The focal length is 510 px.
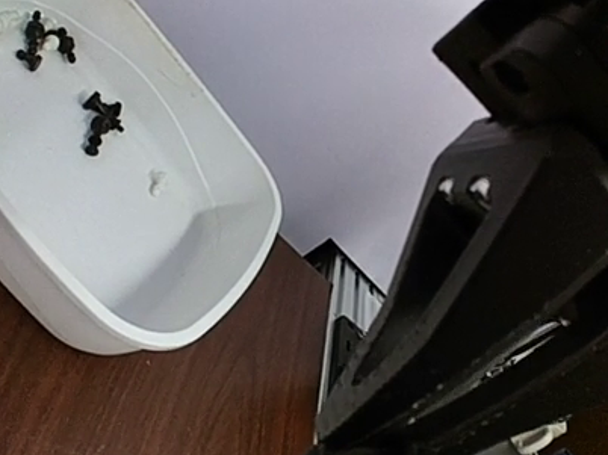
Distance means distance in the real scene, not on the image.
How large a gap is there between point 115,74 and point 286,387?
1.124 ft

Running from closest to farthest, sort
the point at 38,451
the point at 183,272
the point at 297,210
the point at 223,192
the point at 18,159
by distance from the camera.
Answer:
the point at 38,451
the point at 18,159
the point at 183,272
the point at 223,192
the point at 297,210

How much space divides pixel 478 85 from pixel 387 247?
568 millimetres

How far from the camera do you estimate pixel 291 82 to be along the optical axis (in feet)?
1.85

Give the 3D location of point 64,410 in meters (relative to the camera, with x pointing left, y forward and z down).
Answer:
(0.149, 0.277, 0.112)

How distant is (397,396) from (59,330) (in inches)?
10.00

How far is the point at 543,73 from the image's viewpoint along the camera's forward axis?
0.240 feet

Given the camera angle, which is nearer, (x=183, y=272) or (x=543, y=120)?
(x=543, y=120)

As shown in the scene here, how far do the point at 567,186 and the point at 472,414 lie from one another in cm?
4.7

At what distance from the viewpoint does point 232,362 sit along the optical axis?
41.9 cm

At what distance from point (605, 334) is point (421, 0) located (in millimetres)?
501

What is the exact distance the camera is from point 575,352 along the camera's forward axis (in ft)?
0.27

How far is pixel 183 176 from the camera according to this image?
1.605 feet

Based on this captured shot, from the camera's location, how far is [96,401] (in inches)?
11.75

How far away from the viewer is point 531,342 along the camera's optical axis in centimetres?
9.0

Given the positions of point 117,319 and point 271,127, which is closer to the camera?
point 117,319

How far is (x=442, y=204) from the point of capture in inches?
4.68

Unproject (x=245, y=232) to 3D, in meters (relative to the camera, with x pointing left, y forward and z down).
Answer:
(0.051, 0.441, 0.004)

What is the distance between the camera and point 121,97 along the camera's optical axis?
1.552 feet

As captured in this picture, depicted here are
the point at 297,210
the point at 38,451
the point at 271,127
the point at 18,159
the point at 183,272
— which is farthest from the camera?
the point at 297,210

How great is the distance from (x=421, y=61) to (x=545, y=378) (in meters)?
0.51

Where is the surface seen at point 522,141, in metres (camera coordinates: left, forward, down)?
(-0.038, 0.083, -0.015)

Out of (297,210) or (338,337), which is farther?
(297,210)
